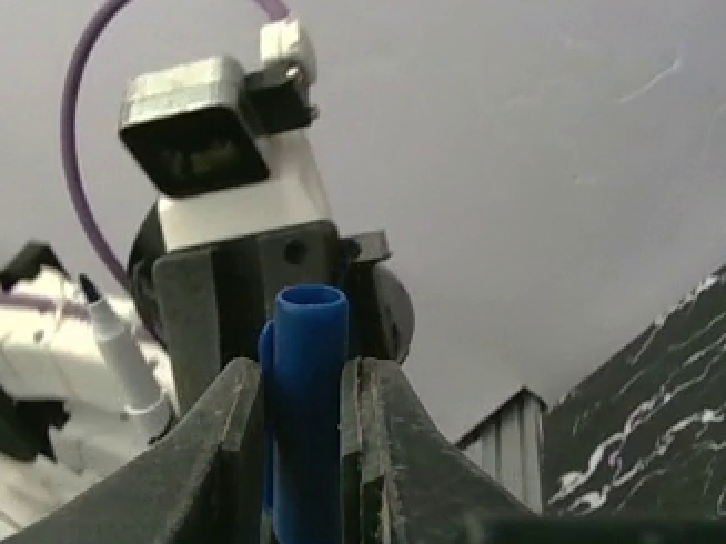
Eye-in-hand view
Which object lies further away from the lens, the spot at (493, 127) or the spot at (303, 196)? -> the spot at (493, 127)
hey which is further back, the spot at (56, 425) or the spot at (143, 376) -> the spot at (56, 425)
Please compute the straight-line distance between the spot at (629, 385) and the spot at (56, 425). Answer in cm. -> 43.0cm
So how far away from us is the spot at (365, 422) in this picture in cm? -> 11.3cm
